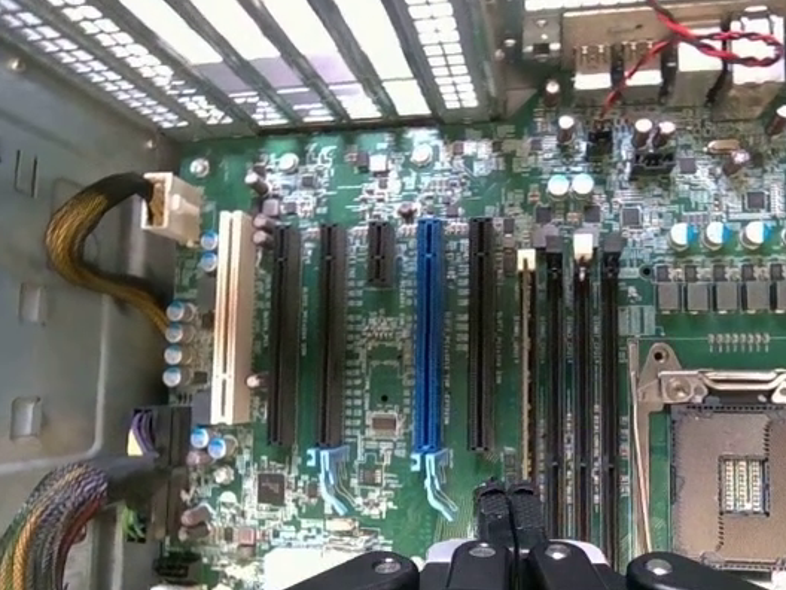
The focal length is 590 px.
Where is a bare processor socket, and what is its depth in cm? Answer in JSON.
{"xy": [746, 481], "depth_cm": 21.0}
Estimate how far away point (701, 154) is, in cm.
22.4
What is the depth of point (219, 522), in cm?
24.1
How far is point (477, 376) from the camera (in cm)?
22.1
